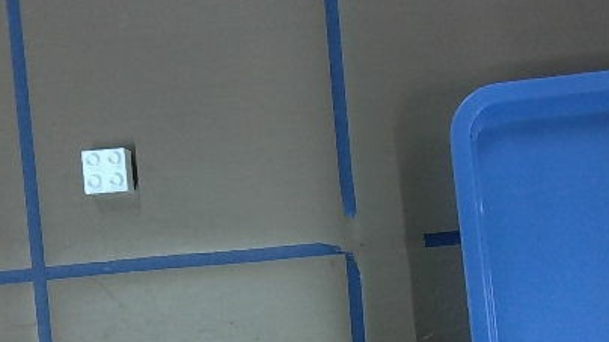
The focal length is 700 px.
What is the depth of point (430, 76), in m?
0.54
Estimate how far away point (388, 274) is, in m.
0.54
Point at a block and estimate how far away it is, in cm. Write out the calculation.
Location: (106, 167)
Edge pixels: (84, 172), (132, 169)
Size in pixels = √((132 - 84)² + (172 - 169)²) = 48 px
Real size ≈ 3.7 cm
Depth = focal length · real size / size in pixels = 700 · 3.7 / 48 = 54.0 cm
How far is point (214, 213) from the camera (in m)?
0.55
